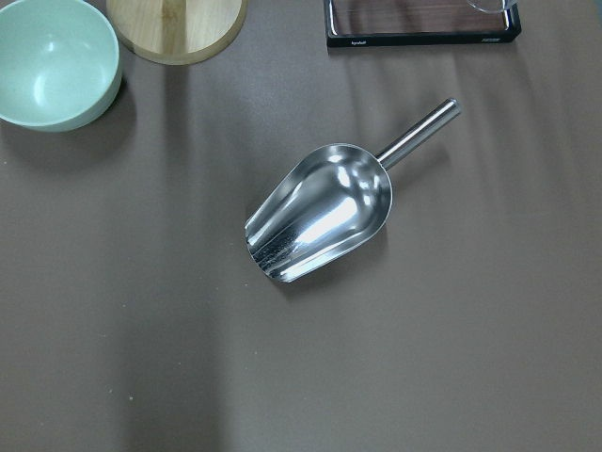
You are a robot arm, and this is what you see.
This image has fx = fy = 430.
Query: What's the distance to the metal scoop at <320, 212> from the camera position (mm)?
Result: 417
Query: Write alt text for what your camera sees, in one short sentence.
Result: A shiny metal scoop lies on a grey-brown surface, with a pale green bowl and other items along the top edge.
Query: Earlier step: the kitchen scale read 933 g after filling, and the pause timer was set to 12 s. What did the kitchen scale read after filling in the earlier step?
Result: The kitchen scale read 933 g.
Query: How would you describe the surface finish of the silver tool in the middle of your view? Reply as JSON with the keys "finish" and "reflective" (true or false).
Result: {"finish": "smooth and shiny", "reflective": true}
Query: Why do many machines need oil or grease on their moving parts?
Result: It reduces friction and wear between parts that rub together.
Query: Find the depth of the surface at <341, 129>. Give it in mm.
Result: 458
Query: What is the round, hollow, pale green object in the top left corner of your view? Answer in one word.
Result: Bowl
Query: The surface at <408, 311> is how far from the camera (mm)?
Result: 422
